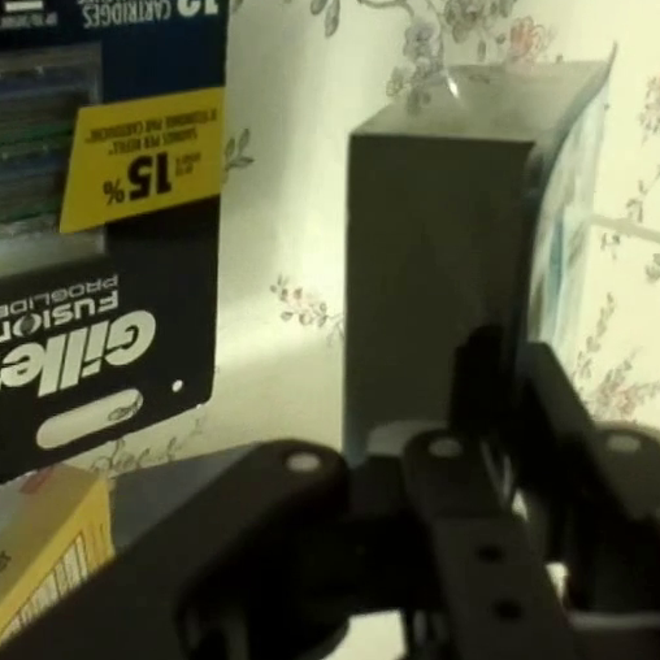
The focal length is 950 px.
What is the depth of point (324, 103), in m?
0.280
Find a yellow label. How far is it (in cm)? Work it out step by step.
Pixel: (147, 152)
Edges: (133, 101), (149, 210)
Size in pixels = sqrt((149 - 133)^2 + (210 - 101)^2) = 110 px
Physical size: about 2.8 cm
Depth = focal length * physical size / size in pixels = 950 * 2.8 / 110 = 24.2 cm
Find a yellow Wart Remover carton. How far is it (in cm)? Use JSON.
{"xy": [31, 542], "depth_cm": 24.4}
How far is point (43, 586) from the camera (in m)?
0.244
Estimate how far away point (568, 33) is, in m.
0.342
